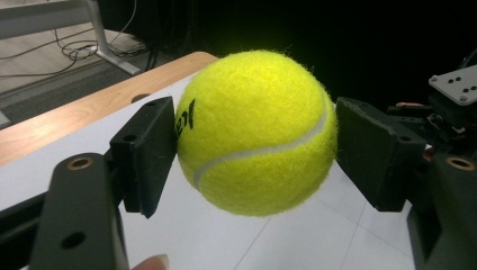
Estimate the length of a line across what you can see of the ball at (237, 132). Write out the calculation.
True size ≈ 6.5 cm
Opposite edges: (177, 132), (336, 132)
Size in the image = 336 - 177 = 159 px
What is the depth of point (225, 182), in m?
0.09
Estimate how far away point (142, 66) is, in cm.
179.5
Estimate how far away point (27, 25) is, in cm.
133.6
